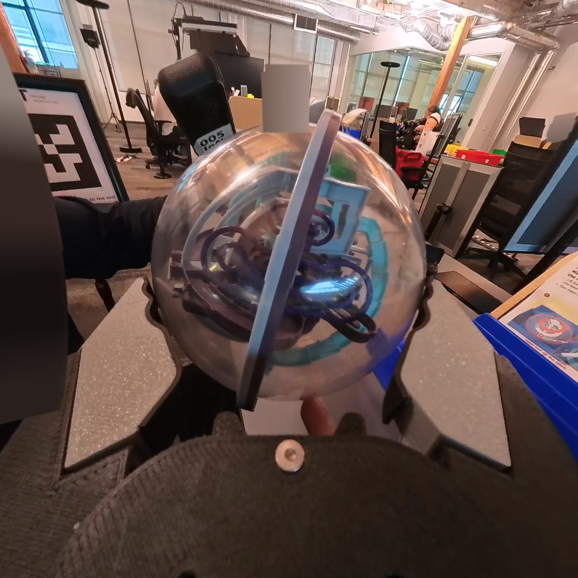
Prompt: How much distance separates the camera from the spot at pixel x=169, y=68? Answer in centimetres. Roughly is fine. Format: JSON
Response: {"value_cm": 17}

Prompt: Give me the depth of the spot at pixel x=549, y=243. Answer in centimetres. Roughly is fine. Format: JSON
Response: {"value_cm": 66}

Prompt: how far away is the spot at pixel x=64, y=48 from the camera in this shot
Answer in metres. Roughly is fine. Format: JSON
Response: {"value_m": 4.89}

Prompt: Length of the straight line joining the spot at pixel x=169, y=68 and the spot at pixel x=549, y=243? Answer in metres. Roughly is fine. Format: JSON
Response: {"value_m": 0.93}

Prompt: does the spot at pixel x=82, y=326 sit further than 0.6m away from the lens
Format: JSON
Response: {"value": true}

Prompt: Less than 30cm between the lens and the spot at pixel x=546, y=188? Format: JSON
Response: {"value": false}

